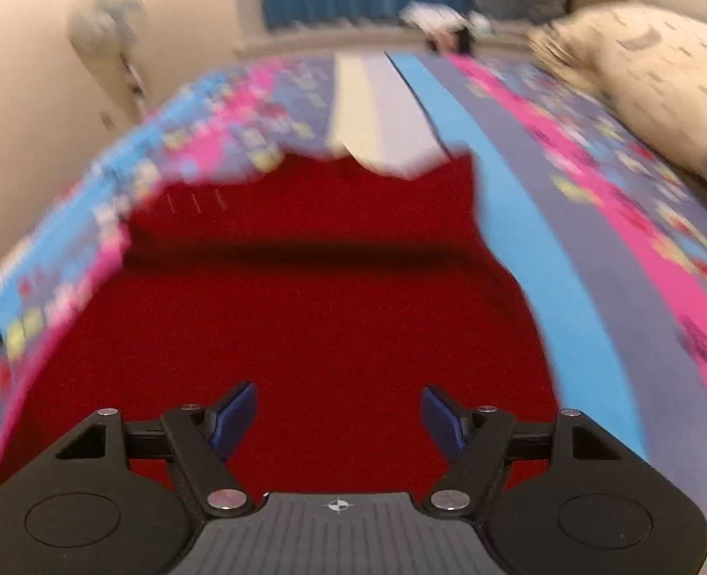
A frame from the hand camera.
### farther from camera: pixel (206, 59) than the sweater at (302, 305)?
yes

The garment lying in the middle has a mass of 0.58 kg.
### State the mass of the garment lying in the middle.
The garment has a mass of 0.58 kg.

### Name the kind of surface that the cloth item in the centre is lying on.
a bed

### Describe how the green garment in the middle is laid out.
The garment in the middle is dark red, not green, and it is spread out flat with its top part folded over.

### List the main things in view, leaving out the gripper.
red garment, patterned bedding, pillow, fan-like object

